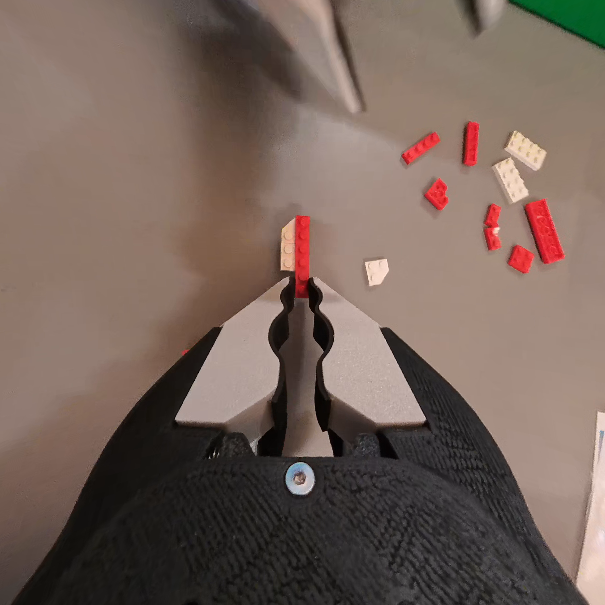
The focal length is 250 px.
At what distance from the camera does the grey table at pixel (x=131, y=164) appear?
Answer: around 5.9 in
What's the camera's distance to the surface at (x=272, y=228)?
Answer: around 6.4 in
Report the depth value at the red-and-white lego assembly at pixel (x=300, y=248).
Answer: around 5.7 in
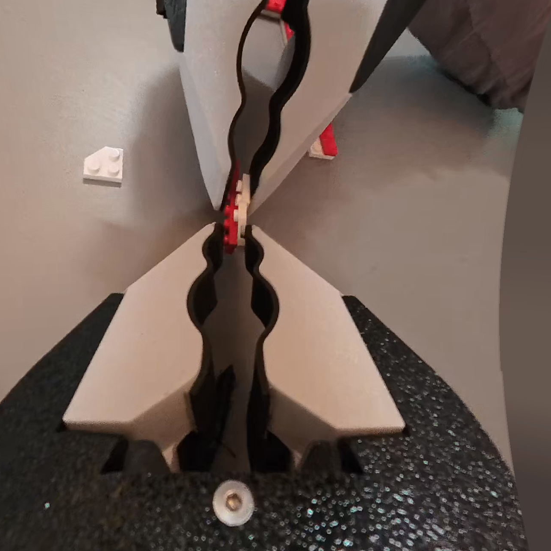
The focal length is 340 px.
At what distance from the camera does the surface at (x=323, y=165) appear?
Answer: around 8.1 in
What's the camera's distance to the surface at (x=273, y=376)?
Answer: around 2.9 in
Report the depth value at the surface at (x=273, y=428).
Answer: around 3.0 in
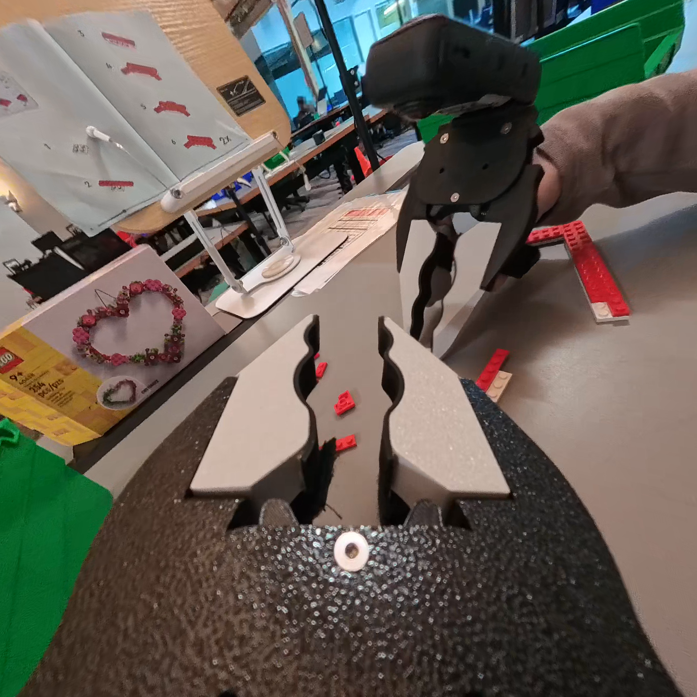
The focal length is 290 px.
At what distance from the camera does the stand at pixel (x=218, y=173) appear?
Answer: around 14.6 in
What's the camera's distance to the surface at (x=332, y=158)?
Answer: around 77.6 in
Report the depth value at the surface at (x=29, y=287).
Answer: around 72.0 in
